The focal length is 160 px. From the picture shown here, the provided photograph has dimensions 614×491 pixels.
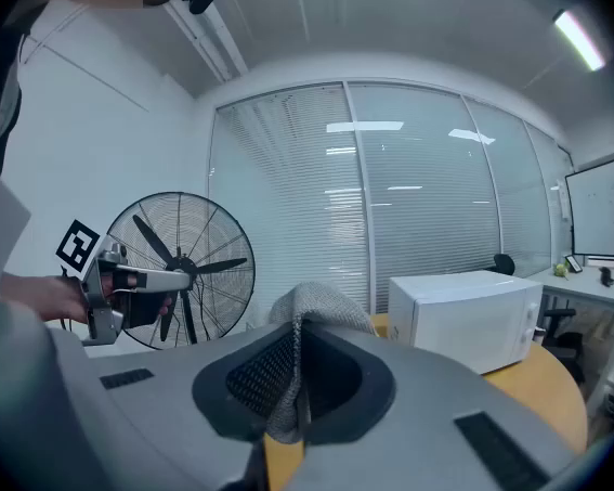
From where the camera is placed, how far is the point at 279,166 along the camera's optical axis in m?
1.01

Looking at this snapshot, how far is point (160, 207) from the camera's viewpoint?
22.63 inches

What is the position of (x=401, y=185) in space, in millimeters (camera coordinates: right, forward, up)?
(592, 917, 368)

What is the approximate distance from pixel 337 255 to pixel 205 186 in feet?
3.52

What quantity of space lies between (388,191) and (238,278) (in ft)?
3.29

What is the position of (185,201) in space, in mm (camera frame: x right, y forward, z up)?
(-569, 642, 207)

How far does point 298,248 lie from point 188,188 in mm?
986

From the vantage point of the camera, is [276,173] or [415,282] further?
[276,173]

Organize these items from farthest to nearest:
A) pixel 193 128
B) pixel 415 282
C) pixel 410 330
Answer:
pixel 193 128, pixel 415 282, pixel 410 330

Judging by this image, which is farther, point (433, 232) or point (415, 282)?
point (433, 232)

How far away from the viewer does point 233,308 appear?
78.5cm

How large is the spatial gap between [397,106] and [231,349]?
1.53 m

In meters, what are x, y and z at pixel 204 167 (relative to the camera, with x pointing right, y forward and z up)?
(-0.797, 1.062, 0.607)

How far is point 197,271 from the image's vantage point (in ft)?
2.26

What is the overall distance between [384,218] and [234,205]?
98.6 cm

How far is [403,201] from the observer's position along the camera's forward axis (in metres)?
0.92

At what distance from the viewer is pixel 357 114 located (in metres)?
0.94

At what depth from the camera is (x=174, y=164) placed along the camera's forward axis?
0.97 metres

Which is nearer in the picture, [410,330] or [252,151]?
[410,330]

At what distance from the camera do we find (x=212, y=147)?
107.7cm

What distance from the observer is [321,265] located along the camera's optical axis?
98.7cm

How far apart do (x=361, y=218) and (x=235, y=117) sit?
4.153 ft

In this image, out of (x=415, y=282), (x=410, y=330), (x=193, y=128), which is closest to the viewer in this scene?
(x=410, y=330)
